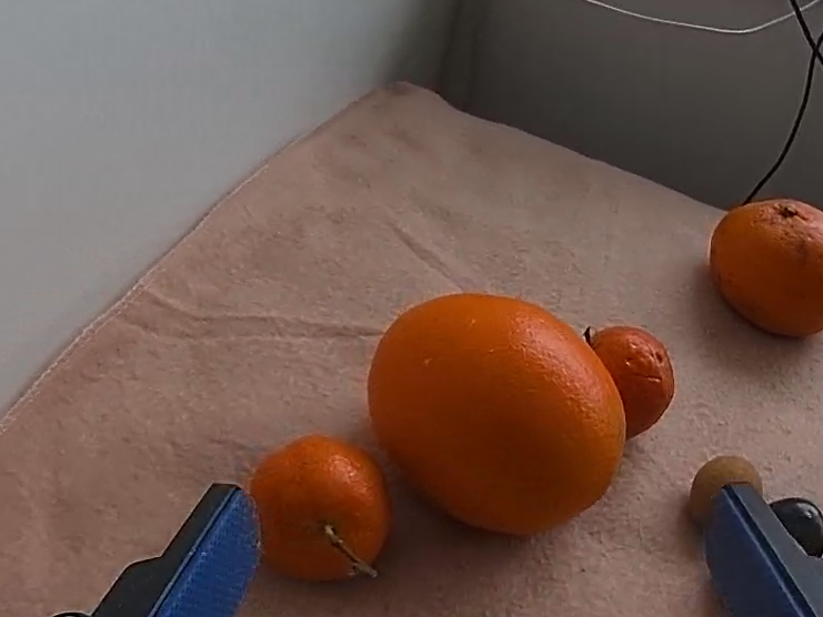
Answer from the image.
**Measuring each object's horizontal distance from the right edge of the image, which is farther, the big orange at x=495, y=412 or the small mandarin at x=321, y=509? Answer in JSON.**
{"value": "the small mandarin"}

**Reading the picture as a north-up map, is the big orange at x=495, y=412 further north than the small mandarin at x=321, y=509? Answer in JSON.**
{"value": "yes"}

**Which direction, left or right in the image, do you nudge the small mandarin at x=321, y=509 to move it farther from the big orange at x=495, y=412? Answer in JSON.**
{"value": "left"}

